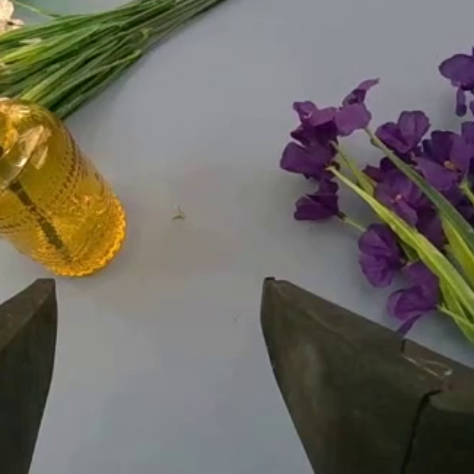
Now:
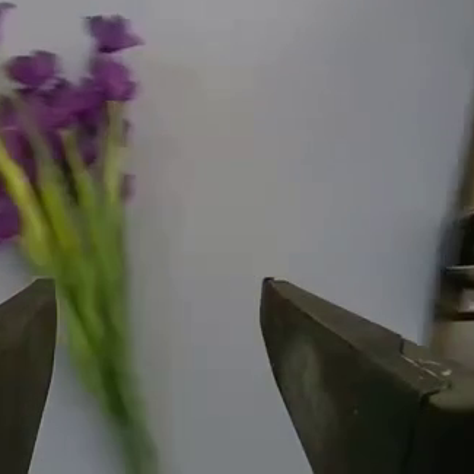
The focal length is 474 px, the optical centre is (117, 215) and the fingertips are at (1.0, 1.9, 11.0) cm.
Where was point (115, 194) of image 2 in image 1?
out of view
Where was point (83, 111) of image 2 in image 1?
[473, 158]
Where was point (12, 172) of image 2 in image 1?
[414, 238]
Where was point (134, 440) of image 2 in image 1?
out of view
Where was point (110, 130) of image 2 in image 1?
out of view
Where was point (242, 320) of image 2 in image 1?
out of view
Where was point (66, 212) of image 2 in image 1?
out of view
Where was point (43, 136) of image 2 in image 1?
[440, 194]
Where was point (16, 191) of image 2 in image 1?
[426, 256]
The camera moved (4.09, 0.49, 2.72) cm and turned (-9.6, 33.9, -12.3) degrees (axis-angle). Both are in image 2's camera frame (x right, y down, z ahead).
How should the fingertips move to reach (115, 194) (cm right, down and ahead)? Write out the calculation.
Match in image 1: out of view, so can't triangulate
Estimated depth ≈ 23.1 cm
Right of the camera = (x − centre x) × depth / focal length = (115 − 117) × 23.1 / 474 = -0.1 cm
Down from the camera = (y − centre y) × depth / focal length = (194 − 215) × 23.1 / 474 = -1.0 cm
From the fingertips = (right, down, depth) − fingertips = (-0.1, -1.0, 23.1) − (1.0, 1.9, 11.0) = (-1.1, -2.9, 12.1) cm
Between the fingers? no
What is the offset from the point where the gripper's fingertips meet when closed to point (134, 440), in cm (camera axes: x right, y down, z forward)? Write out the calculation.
Match in image 1: out of view, so can't triangulate
Estimated depth ≈ 22.9 cm
Right of the camera = (x − centre x) × depth / focal length = (134 − 117) × 22.9 / 474 = 0.8 cm
Down from the camera = (y − centre y) × depth / focal length = (440 − 215) × 22.9 / 474 = 10.9 cm
From the fingertips = (right, down, depth) − fingertips = (0.8, 10.9, 22.9) − (1.0, 1.9, 11.0) = (-0.2, 9.0, 11.9) cm
Between the fingers? no
